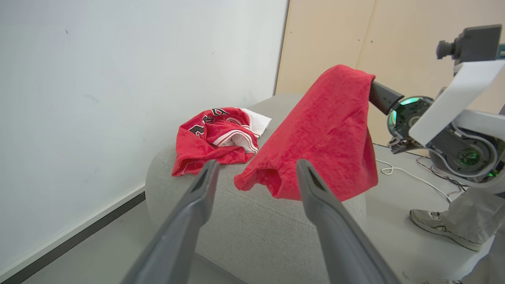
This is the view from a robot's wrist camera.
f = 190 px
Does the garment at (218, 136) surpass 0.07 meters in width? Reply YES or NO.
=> YES
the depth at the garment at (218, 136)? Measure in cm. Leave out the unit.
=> 45.0
